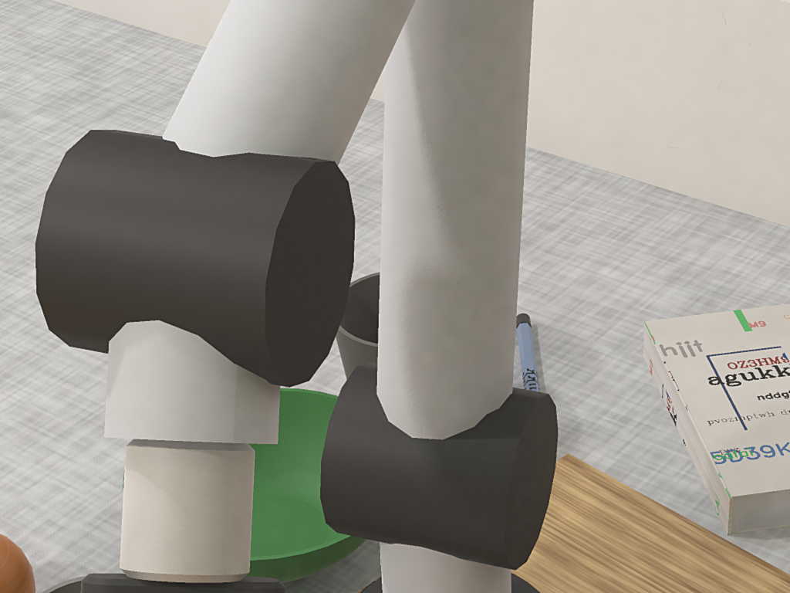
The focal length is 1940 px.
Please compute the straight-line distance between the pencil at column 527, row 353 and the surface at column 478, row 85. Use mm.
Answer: 438 millimeters
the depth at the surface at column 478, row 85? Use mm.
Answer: 844 millimeters
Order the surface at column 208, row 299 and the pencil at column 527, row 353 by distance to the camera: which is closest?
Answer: The surface at column 208, row 299
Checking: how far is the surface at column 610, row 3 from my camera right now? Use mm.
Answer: 1409 millimeters
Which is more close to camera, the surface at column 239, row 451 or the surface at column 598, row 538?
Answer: The surface at column 239, row 451
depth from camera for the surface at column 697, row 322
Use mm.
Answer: 1248 millimeters
